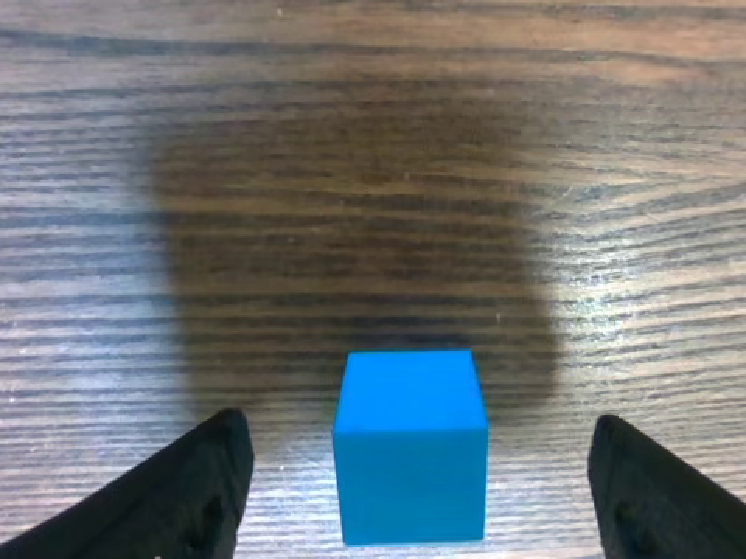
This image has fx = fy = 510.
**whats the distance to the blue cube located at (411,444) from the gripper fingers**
My estimate: 1.6 centimetres.

